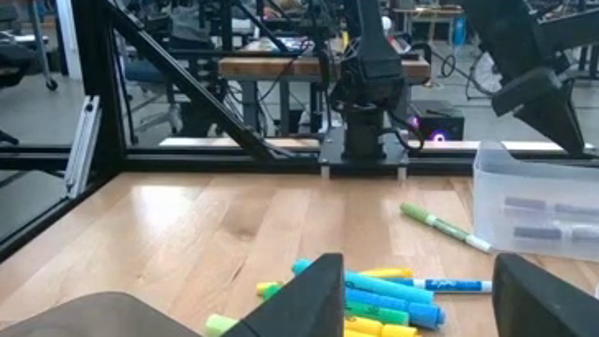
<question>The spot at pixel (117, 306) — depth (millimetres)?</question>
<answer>About 335 mm.</answer>
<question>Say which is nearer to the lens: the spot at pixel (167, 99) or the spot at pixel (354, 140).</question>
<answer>The spot at pixel (354, 140).</answer>
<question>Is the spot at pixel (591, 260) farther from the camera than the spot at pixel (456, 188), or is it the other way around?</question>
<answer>The spot at pixel (456, 188).</answer>
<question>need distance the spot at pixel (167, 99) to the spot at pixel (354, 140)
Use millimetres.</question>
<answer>About 438 mm.</answer>
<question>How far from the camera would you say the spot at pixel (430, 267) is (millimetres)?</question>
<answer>About 521 mm.</answer>
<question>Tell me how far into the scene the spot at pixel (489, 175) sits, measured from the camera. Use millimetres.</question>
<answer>About 535 mm.</answer>
